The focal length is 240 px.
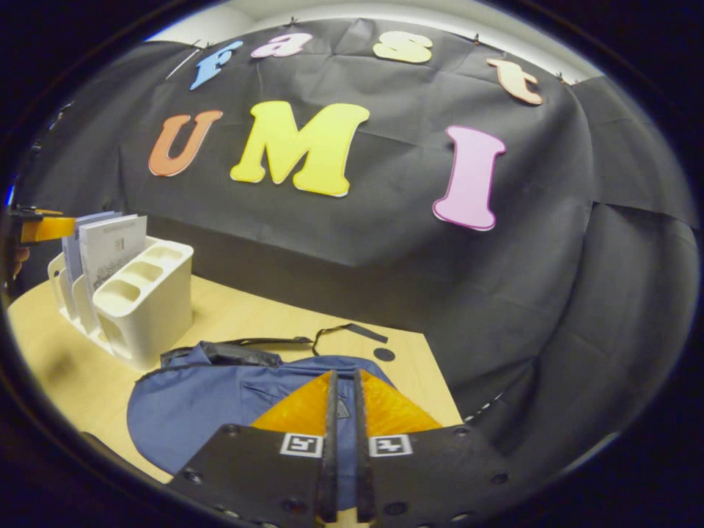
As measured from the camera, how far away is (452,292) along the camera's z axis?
23.75 inches

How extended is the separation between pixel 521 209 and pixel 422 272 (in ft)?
1.130

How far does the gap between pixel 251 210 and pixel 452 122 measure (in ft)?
2.020

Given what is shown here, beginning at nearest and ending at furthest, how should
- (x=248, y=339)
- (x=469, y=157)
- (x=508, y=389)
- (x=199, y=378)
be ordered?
(x=199, y=378) < (x=248, y=339) < (x=469, y=157) < (x=508, y=389)

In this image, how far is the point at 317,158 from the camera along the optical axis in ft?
1.885

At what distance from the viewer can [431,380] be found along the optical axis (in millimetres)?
458

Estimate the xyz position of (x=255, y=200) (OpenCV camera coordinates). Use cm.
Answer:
(-26.0, -20.3, 60.6)

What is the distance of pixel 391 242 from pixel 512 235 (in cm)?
33.1

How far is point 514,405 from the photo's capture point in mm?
515

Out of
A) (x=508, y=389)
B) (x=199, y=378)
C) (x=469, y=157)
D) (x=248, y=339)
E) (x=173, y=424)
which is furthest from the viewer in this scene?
(x=508, y=389)

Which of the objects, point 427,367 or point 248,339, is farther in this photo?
point 427,367

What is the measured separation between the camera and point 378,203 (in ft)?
1.862

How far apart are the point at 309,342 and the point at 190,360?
26.9cm

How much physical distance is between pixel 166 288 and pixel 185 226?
415 millimetres

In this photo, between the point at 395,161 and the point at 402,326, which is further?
the point at 402,326

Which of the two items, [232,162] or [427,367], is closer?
[427,367]

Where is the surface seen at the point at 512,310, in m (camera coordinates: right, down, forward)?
(0.453, 0.135, 0.559)

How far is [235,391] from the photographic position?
0.268 metres

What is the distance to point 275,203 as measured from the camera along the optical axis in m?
0.602

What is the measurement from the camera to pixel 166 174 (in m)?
0.605

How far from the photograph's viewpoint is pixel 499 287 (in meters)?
0.566

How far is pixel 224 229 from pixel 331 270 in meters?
0.338

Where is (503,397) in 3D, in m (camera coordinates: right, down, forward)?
(0.524, 0.489, 0.572)
